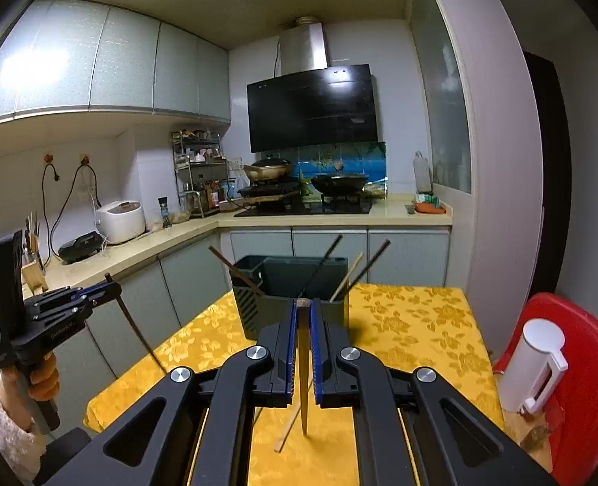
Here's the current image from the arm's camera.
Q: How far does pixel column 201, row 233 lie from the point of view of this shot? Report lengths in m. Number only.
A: 1.198
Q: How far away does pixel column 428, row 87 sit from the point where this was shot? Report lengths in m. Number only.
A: 1.083
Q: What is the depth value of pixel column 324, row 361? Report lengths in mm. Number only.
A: 72
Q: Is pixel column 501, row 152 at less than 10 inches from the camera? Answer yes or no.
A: no
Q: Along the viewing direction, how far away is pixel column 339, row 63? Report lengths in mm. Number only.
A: 1316
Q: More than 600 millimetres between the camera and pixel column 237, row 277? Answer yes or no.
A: no
